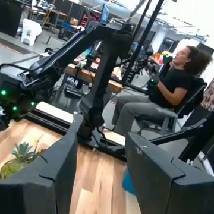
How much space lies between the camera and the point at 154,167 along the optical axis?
7.4 cm

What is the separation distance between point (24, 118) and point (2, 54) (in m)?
3.710

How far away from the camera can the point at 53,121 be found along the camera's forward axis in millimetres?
737

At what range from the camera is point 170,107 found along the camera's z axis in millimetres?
2196

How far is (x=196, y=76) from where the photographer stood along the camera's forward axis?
82.05 inches

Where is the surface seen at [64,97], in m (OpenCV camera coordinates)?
(-0.630, -0.136, 2.790)

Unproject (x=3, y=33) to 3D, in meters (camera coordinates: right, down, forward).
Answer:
(-2.833, -2.023, 4.997)

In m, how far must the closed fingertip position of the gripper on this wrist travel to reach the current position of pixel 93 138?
0.621

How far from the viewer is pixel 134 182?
0.308 ft

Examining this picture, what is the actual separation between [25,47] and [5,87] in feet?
16.344

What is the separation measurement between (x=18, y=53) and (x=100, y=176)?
14.297 ft

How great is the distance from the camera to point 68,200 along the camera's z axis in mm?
80

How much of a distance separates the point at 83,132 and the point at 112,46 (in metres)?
0.319

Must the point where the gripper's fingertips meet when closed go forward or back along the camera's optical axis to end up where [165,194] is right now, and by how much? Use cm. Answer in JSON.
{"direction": "back", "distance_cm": 4.2}

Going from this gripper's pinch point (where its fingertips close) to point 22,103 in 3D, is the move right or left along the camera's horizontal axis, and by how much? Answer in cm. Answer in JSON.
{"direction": "left", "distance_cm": 22.0}

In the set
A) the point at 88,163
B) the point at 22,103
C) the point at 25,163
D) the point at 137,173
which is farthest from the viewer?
the point at 88,163

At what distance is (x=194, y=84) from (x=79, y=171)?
6.154 feet

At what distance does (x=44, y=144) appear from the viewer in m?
0.614

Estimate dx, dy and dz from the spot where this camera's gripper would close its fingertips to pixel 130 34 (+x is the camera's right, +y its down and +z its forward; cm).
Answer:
(6.7, -22.6, 45.0)

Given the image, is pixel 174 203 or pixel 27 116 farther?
pixel 27 116

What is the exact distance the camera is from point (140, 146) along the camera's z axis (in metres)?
0.087

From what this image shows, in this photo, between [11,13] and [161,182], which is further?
[11,13]

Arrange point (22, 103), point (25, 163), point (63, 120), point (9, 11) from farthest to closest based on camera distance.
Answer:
point (9, 11), point (63, 120), point (22, 103), point (25, 163)

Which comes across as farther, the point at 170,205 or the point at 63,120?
the point at 63,120

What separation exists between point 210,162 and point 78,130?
9.631 feet

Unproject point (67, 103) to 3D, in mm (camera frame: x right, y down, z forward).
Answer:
(-561, -46, 2673)

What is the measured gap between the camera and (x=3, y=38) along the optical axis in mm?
4658
